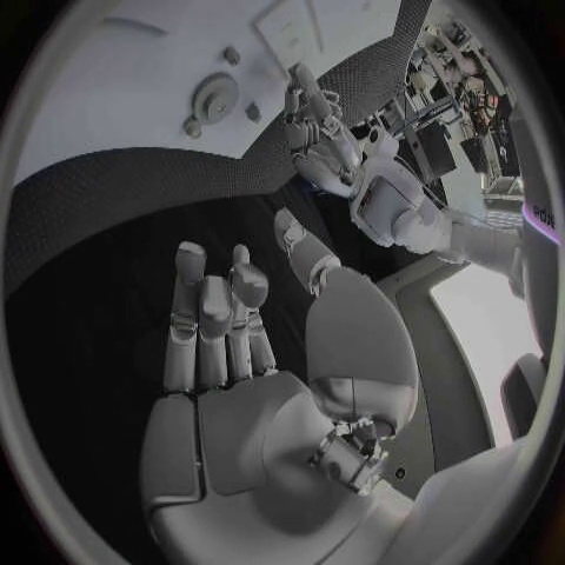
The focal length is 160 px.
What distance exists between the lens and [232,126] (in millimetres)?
206

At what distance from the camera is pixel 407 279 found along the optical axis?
196.9 centimetres

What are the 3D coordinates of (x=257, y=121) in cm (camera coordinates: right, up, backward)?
(-3.2, 19.8, -19.6)

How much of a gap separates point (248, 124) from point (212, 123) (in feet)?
0.311

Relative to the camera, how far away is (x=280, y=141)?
34.7 centimetres

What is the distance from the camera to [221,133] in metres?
0.206

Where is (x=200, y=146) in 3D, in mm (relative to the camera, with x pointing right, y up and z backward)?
(-124, 173, -200)

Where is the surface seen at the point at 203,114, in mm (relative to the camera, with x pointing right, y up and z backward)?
(-91, 163, -138)

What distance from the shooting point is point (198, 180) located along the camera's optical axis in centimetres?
27.9

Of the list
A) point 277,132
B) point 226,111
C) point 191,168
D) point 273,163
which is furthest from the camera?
point 273,163

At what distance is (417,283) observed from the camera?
181.1 cm

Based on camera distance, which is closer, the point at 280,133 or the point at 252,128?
the point at 252,128

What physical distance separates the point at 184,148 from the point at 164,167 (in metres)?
0.039

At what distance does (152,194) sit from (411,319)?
8.068ft

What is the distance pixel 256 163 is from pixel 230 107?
23.7 cm

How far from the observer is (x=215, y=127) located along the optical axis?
18.7 centimetres

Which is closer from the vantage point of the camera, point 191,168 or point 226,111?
point 226,111

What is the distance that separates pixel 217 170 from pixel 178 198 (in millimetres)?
96

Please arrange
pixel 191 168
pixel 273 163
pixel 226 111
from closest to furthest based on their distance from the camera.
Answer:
1. pixel 226 111
2. pixel 191 168
3. pixel 273 163

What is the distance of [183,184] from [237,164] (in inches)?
5.28

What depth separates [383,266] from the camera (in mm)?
2322

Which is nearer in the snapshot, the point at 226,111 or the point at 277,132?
the point at 226,111

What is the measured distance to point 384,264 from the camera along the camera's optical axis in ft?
7.569
